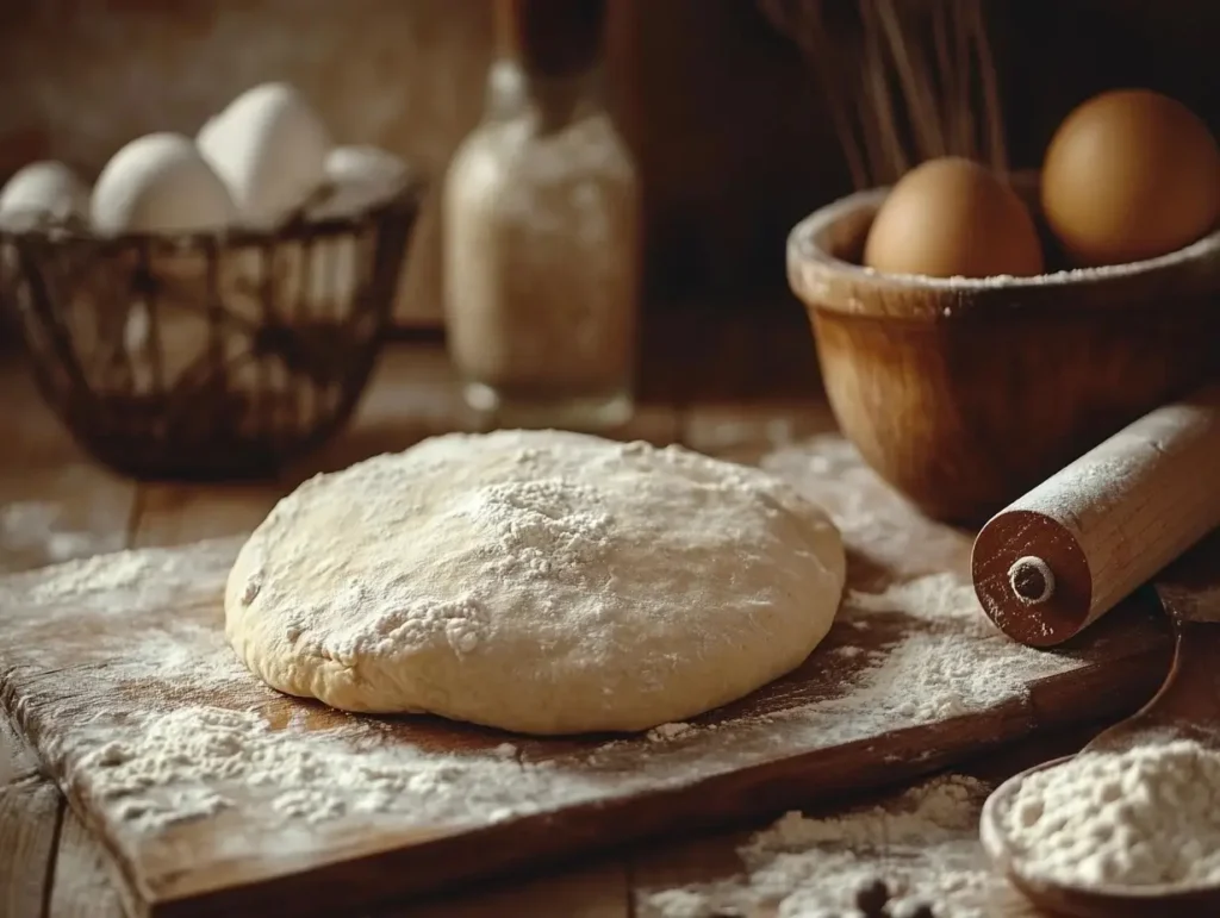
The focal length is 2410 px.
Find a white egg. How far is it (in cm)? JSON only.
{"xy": [267, 153], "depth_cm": 82.3}
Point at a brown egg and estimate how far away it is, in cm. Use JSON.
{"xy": [953, 224], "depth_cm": 71.4}
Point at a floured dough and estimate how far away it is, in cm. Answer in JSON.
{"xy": [537, 581], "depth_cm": 64.9}
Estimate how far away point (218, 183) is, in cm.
81.1
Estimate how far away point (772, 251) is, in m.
1.055
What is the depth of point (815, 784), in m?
0.619
